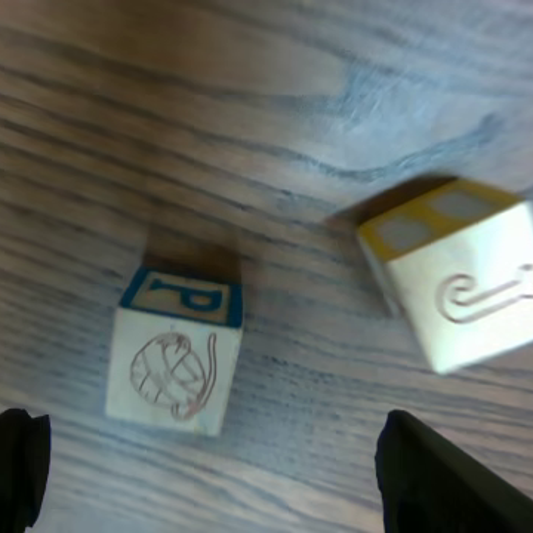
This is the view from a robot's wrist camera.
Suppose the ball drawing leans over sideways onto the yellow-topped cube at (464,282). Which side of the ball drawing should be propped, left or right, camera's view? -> Right.
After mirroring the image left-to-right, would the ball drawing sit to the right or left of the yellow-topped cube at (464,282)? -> Right.
